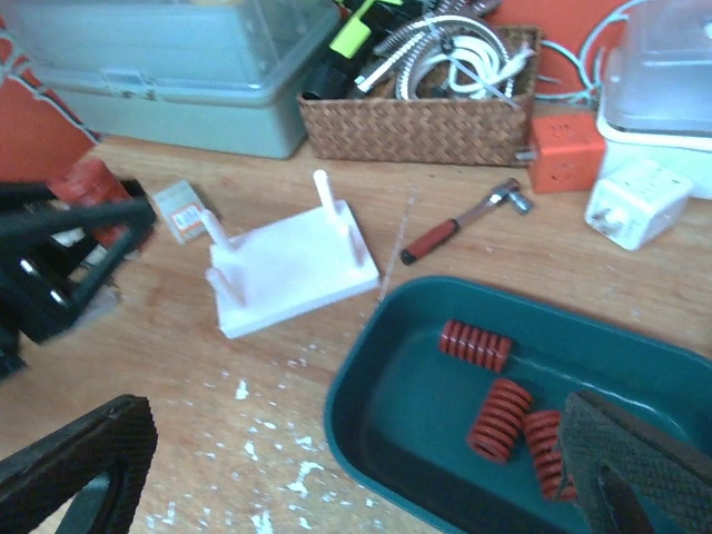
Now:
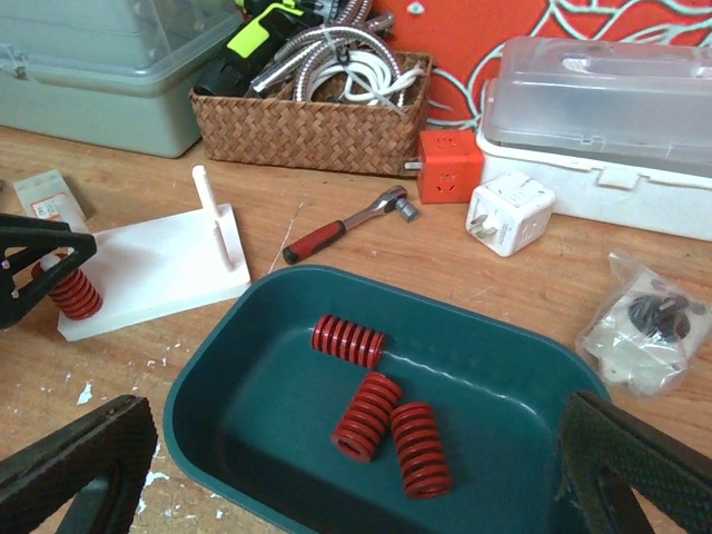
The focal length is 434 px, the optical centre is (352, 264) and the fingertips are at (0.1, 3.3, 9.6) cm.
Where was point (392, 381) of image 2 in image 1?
[521, 387]
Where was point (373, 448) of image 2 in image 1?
[507, 452]
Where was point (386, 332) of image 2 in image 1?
[511, 336]
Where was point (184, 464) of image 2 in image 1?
[339, 458]
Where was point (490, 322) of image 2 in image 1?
[622, 333]
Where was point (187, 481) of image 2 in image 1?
[338, 472]
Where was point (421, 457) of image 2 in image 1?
[557, 465]
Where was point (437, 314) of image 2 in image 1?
[565, 322]
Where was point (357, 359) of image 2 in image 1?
[485, 363]
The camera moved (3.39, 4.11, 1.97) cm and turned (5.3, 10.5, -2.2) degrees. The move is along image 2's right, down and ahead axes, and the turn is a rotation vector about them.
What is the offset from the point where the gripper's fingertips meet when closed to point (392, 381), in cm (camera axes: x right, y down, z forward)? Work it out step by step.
Match in image 1: (521, 387)
Lens distortion: small
Without the rotation = (521, 387) rotated by (-5.3, -10.5, 2.2) degrees = (433, 429)
Disparity in y = 429 - 381 = 48 px
Pixels from centre = 429 - 264 = 165 px
Depth = (focal length · move down - pixels from centre · move ahead) / disparity = (434 · 4.11 - 165 · 1.97) / 48 = (1783.74 - 325.05) / 48 = 1458.69 / 48 = 30.4 cm
Right of the camera = (x - centre x) · depth / focal length = (392 - 352) · 30.4 / 434 = 2.8 cm
Down from the camera = (y - centre y) · depth / focal length = (381 - 264) · 30.4 / 434 = 8.2 cm
Offset = (right, down, depth) - fingertips = (2.8, 8.2, 30.4) - (0.1, 3.3, 9.6) = (2.7, 4.9, 20.8) cm
Would the fingertips close on that exact spot? no
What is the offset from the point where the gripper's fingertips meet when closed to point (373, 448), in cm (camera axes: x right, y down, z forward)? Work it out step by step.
Match in image 1: (507, 452)
Lens distortion: small
Without the rotation = (507, 452) rotated by (-5.3, -10.5, 2.2) degrees = (419, 496)
Disparity in y = 496 - 448 = 48 px
Pixels from centre = 496 - 264 = 232 px
Depth = (focal length · move down - pixels from centre · move ahead) / disparity = (434 · 4.11 - 232 · 1.97) / 48 = (1783.74 - 457.04) / 48 = 1326.7 / 48 = 27.6 cm
Right of the camera = (x - centre x) · depth / focal length = (373 - 352) · 27.6 / 434 = 1.3 cm
Down from the camera = (y - centre y) · depth / focal length = (448 - 264) · 27.6 / 434 = 11.7 cm
Offset = (right, down, depth) - fingertips = (1.3, 11.7, 27.6) - (0.1, 3.3, 9.6) = (1.2, 8.4, 18.0) cm
Would the fingertips close on that exact spot? no
